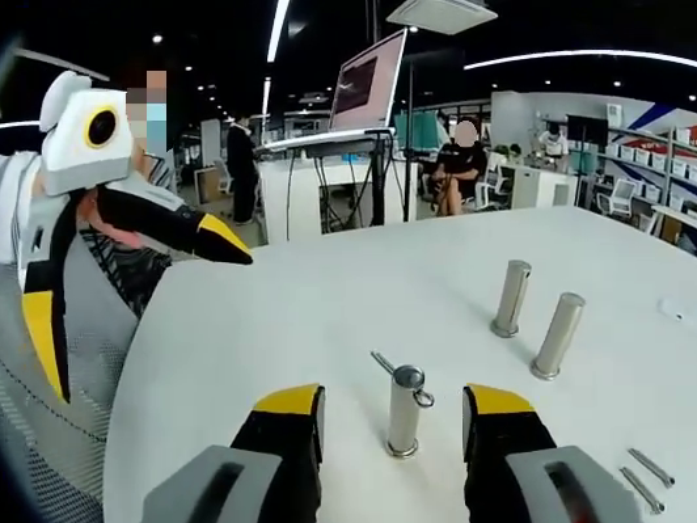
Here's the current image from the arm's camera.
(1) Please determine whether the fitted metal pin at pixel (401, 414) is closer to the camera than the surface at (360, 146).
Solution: yes
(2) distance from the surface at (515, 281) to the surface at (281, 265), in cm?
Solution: 27.8
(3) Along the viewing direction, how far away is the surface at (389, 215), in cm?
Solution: 202.8
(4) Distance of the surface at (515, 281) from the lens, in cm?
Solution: 18.6
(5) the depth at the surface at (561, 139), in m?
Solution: 3.003
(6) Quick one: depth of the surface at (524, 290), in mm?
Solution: 186
